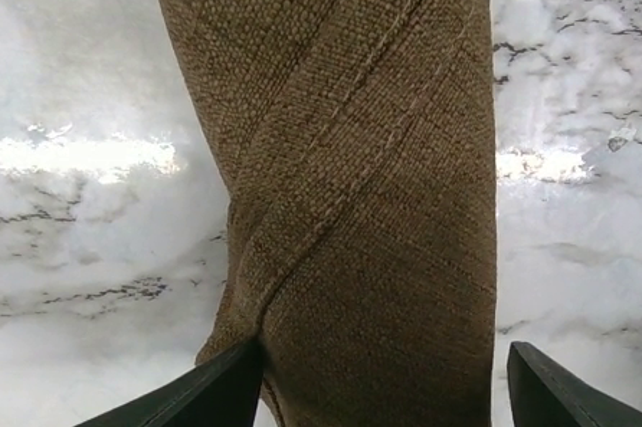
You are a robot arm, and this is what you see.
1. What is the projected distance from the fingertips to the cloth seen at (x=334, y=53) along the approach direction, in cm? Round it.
about 2 cm
